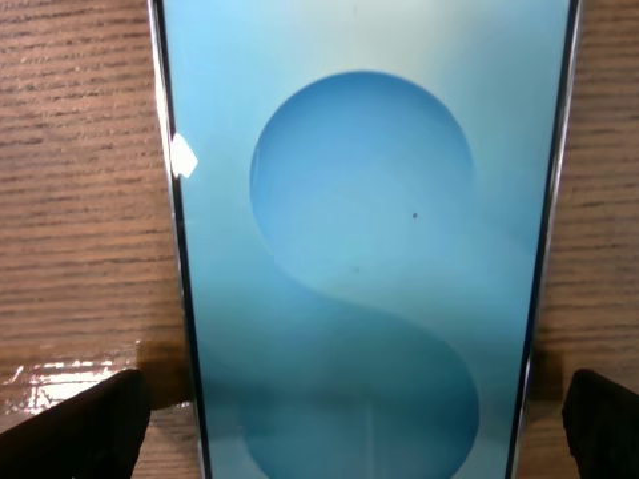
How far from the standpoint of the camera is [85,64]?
0.278 feet

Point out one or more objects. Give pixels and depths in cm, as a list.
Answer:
- phone (360, 228): 8.5 cm

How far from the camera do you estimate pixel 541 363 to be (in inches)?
3.72

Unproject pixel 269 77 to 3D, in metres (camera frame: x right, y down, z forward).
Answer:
(-0.009, -0.029, 0.079)

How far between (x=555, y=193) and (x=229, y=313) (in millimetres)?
72

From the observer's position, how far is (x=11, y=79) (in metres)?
0.087

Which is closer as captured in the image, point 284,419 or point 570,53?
point 570,53

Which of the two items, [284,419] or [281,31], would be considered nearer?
[281,31]

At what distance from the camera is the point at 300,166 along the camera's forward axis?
8.2cm

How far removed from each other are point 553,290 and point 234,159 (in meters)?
0.072

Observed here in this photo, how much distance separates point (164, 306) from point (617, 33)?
106 millimetres

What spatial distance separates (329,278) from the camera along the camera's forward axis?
88mm

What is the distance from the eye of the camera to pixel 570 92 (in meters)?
0.078

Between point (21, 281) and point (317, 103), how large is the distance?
74 mm

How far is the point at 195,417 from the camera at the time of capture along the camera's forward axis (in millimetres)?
103

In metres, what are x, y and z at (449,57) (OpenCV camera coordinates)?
(0.023, -0.033, 0.076)

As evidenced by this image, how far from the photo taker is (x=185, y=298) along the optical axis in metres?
0.093
